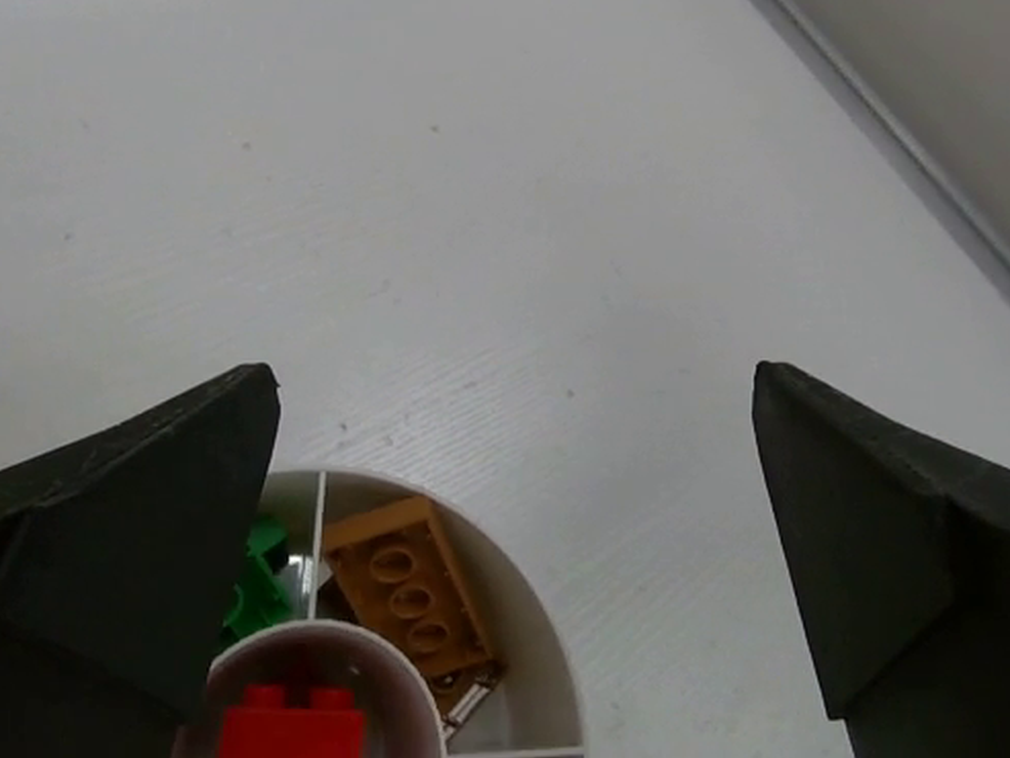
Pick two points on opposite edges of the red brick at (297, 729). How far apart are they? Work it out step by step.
Actual size ≈ 3.2 cm
Edges: (220, 729), (363, 729)
Size in the image = 363 − 220 = 143 px
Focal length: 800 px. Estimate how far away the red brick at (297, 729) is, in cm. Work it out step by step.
Distance from the camera = focal length × actual size ÷ size in the image = 800 × 3.2 ÷ 143 = 17.9 cm
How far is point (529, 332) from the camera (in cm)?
37.3
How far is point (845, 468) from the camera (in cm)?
10.5
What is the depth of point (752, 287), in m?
0.43
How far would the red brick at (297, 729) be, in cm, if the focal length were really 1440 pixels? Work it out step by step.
Distance from the camera = focal length × actual size ÷ size in the image = 1440 × 3.2 ÷ 143 = 32.2 cm
